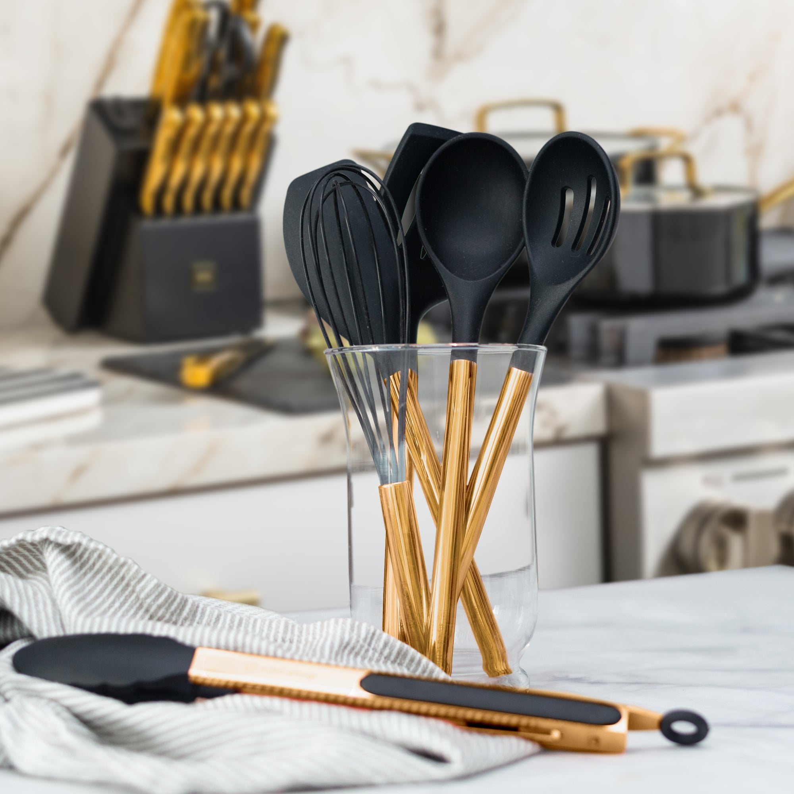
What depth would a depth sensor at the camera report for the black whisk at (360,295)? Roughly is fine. Roughly 0.99 m.
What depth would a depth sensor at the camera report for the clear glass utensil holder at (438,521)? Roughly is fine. Roughly 0.96 m.
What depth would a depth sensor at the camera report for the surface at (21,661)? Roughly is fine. Roughly 0.93 m.
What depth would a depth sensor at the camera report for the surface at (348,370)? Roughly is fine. Roughly 0.98 m.
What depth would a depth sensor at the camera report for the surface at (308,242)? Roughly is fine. Roughly 1.00 m.
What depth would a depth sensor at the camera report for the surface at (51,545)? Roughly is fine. Roughly 1.01 m.
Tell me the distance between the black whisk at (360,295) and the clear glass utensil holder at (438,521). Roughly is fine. Roughly 0.13 m.
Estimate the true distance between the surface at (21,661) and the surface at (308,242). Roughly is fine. Roughly 0.28 m.
